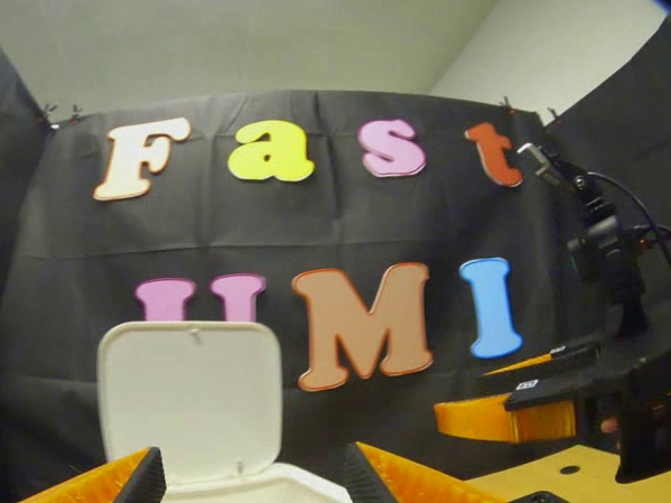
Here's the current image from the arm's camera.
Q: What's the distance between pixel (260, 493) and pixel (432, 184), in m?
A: 0.920
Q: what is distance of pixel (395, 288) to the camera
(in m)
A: 0.841
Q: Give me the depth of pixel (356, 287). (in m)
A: 0.830
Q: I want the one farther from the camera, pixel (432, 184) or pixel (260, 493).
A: pixel (432, 184)
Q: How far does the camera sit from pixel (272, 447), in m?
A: 0.337
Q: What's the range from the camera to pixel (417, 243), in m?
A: 0.897
